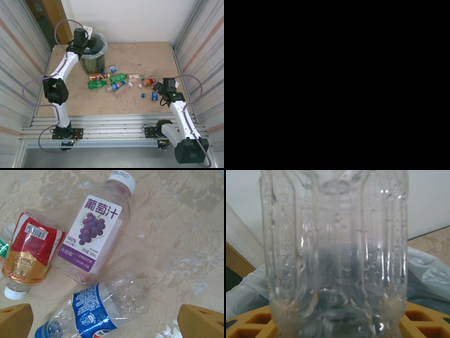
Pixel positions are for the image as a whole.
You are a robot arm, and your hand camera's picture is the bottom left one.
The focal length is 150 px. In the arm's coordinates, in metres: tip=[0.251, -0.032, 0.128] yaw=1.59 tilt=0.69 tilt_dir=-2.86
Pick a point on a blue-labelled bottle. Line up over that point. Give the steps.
Blue-labelled bottle: pixel (97, 313)
Spot straight below the gripper: (119, 301)
Error right in the image ≈ -0.024 m
Error up in the image ≈ -0.014 m
Image right, in the arm's axes = (cos(yaw), sin(yaw)) = (cos(1.59), sin(1.59)) = (-0.019, 1.000)
Image up, in the arm's axes = (-sin(yaw), cos(yaw)) = (-1.000, -0.019)
Move = error right · image right + error up · image up = -0.024 · (-0.019, 1.000) + (-0.014) · (-1.000, -0.019) = (0.014, -0.024) m
New position = tip + move = (0.251, -0.032) + (0.014, -0.024) = (0.265, -0.056) m
Length of the move = √(0.014² + (-0.024)²) = 0.028 m
Lined up before moving (within 0.02 m)? 0.028 ≥ 0.02, so no
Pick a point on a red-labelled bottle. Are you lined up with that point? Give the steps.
Red-labelled bottle: pixel (34, 251)
Spot straight below the gripper: (119, 301)
Error right in the image ≈ -0.106 m
Error up in the image ≈ 0.059 m
Image right, in the arm's axes = (cos(yaw), sin(yaw)) = (cos(1.59), sin(1.59)) = (-0.019, 1.000)
Image up, in the arm's axes = (-sin(yaw), cos(yaw)) = (-1.000, -0.019)
Move = error right · image right + error up · image up = -0.106 · (-0.019, 1.000) + 0.059 · (-1.000, -0.019) = (-0.057, -0.107) m
New position = tip + move = (0.251, -0.032) + (-0.057, -0.107) = (0.194, -0.139) m
Length of the move = √((-0.057)² + (-0.107)²) = 0.121 m
Lined up (within 0.02 m)? 0.121 ≥ 0.02, so no
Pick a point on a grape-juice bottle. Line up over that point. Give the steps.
Grape-juice bottle: pixel (97, 233)
Spot straight below the gripper: (119, 301)
Error right in the image ≈ -0.026 m
Error up in the image ≈ 0.083 m
Image right, in the arm's axes = (cos(yaw), sin(yaw)) = (cos(1.59), sin(1.59)) = (-0.019, 1.000)
Image up, in the arm's axes = (-sin(yaw), cos(yaw)) = (-1.000, -0.019)
Move = error right · image right + error up · image up = -0.026 · (-0.019, 1.000) + 0.083 · (-1.000, -0.019) = (-0.083, -0.028) m
New position = tip + move = (0.251, -0.032) + (-0.083, -0.028) = (0.168, -0.060) m
Length of the move = √((-0.083)² + (-0.028)²) = 0.088 m
Lined up before moving (within 0.02 m)? 0.088 ≥ 0.02, so no
